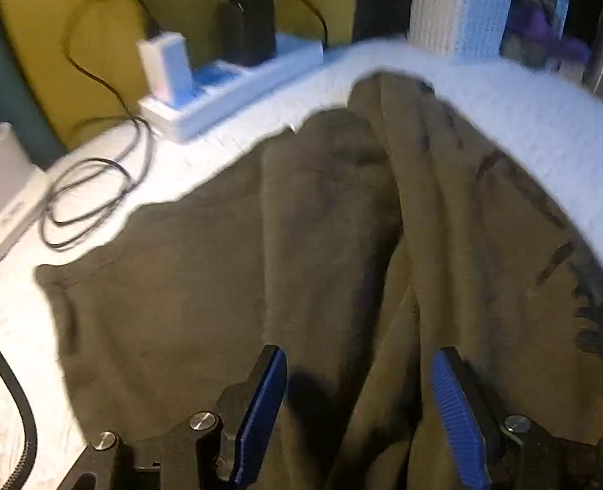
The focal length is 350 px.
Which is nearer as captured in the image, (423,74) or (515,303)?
(515,303)

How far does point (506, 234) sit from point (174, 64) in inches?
10.95

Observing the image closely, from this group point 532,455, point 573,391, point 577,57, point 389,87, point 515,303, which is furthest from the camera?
point 577,57

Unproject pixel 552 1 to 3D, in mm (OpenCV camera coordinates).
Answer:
(348, -381, 323)

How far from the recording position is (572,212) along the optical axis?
204 millimetres

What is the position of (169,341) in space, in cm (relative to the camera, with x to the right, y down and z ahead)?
(-6.7, 4.6, 15.9)

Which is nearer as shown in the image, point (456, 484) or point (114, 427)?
point (456, 484)

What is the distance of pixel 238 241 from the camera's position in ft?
0.65

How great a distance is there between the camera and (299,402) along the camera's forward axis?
124 millimetres

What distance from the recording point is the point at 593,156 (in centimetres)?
24.2

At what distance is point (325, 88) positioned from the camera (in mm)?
319

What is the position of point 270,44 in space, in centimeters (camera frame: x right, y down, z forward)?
(-3.7, -19.6, 30.1)

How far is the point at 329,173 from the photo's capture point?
0.19 meters

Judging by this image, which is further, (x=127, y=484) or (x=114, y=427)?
(x=114, y=427)

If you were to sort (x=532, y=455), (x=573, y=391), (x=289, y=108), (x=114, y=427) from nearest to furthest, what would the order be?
(x=532, y=455), (x=573, y=391), (x=114, y=427), (x=289, y=108)

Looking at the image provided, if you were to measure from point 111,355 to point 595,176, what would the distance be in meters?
0.39

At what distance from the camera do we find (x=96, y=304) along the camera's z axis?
7.08 inches

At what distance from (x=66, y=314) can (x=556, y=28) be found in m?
0.67

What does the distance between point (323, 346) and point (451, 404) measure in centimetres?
6.1

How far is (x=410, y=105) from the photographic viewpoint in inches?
8.44

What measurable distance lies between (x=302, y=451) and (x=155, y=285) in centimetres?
11.5

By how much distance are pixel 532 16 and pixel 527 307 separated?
457 mm

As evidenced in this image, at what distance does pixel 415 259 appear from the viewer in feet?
0.47
